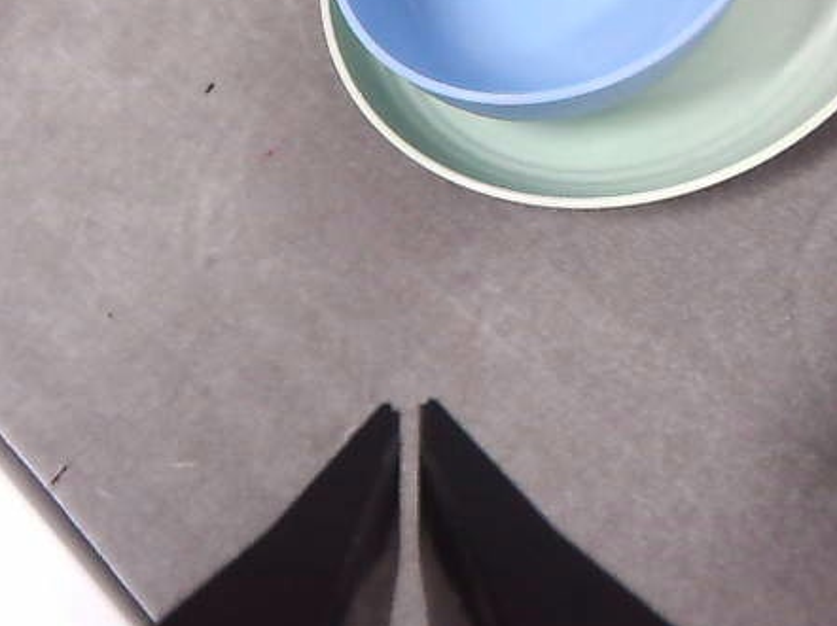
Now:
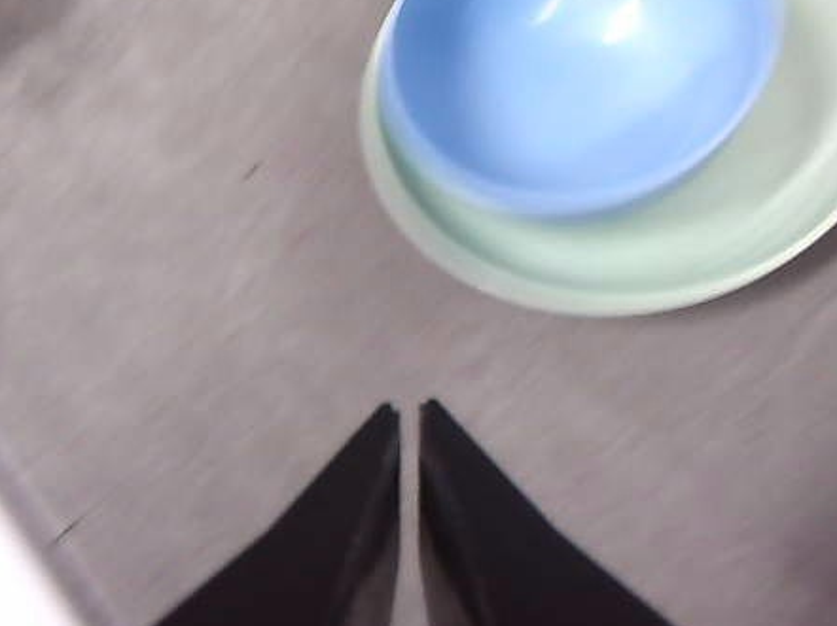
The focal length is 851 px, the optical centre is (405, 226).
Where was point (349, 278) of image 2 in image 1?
[326, 194]
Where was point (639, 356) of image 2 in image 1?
[644, 251]
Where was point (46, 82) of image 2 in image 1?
out of view
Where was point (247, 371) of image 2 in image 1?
[226, 302]
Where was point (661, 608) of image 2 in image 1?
[683, 515]
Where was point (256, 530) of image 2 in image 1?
[250, 466]
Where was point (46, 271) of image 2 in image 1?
[5, 213]
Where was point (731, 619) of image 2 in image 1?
[759, 521]
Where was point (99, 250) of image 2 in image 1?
[58, 186]
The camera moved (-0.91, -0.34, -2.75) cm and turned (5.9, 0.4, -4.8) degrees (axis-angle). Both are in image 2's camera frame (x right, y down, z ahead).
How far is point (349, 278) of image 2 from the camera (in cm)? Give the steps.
Match in image 1: (326, 194)
Lens distortion: small
With the camera's turn undone = (326, 194) rotated by (-5.9, -0.4, 4.8) degrees = (319, 275)
Parallax in x = 319 - 349 = -30 px
Pixels from centre = 319 - 405 = -86 px
Depth = (focal length · move right - pixels from centre · move ahead) / parallax = (851 · (-0.91) - (-86) · (-2.75)) / (-30) = (-774.41 - 236.5) / (-30) = -1010.91 / (-30) = 33.7 cm
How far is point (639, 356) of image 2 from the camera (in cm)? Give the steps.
Match in image 1: (644, 251)
Lens distortion: small
With the camera's turn undone = (644, 251) rotated by (-5.9, -0.4, 4.8) degrees = (633, 359)
Parallax in x = 633 - 639 = -6 px, too small to triangulate
Depth ≈ 30.3 cm
